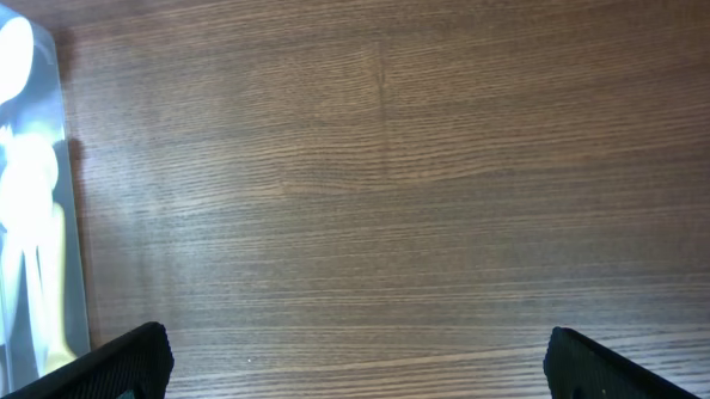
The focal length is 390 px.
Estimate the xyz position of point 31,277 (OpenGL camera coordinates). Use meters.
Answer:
(-0.236, -0.057, -0.281)

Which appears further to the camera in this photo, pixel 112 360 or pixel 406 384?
pixel 406 384

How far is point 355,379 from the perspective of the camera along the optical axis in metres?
0.268

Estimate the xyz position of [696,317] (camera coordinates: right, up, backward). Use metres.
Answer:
(0.221, -0.076, -0.247)

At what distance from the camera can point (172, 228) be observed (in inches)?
11.10

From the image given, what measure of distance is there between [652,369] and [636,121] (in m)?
0.163

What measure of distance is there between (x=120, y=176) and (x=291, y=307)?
16.0 centimetres

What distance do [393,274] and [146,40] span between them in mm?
248

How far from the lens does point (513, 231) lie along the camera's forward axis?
0.259 metres

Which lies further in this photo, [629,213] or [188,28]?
[188,28]

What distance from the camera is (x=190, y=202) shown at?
0.922ft

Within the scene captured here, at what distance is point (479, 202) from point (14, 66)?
13.43 inches

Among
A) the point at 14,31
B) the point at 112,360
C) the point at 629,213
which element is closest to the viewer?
the point at 112,360

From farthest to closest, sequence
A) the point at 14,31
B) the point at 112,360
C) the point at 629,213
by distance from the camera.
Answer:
1. the point at 14,31
2. the point at 629,213
3. the point at 112,360

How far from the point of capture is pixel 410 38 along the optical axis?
0.268 meters

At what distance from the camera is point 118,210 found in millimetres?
286

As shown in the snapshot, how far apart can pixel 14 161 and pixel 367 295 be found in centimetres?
27.7

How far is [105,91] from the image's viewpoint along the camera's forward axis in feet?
0.946

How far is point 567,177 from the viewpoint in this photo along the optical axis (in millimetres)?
256

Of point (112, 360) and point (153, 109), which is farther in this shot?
point (153, 109)

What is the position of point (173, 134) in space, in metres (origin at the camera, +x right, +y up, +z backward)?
(-0.132, 0.047, -0.283)

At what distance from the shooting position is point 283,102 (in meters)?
0.275

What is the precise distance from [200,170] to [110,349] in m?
0.221
